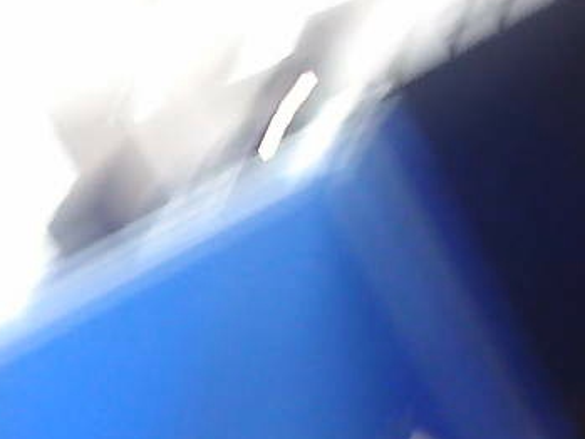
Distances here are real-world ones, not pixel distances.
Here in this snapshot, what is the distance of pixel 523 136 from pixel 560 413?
0.762ft

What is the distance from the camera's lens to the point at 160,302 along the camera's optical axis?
0.691 metres

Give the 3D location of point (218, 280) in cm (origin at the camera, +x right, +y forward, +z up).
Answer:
(-7.1, 72.6, -5.9)

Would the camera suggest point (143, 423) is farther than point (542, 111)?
Yes

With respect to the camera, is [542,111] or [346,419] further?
[346,419]

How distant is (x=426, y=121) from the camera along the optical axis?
1.836 ft

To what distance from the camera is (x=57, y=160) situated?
3.347 m

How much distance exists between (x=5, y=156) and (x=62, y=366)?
9.386ft

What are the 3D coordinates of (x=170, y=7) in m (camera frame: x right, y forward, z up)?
(-0.564, 3.514, 0.977)

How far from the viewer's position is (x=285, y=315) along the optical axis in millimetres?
759

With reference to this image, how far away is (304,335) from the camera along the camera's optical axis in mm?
767

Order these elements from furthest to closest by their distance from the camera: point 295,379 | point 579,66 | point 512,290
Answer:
point 295,379 > point 512,290 > point 579,66

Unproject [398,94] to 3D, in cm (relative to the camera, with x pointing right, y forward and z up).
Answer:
(7.7, 57.3, 9.1)

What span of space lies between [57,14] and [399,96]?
317.6 centimetres

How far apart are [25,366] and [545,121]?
0.439 metres

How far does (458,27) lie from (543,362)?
0.839 ft

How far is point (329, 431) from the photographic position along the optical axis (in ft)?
2.511

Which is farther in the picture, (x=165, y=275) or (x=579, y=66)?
(x=165, y=275)

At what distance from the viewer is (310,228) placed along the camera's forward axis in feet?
2.590

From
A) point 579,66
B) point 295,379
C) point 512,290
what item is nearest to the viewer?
point 579,66

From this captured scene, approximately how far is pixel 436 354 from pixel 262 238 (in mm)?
243

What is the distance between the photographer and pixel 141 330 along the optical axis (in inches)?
26.66

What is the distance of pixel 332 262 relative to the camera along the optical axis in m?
0.798
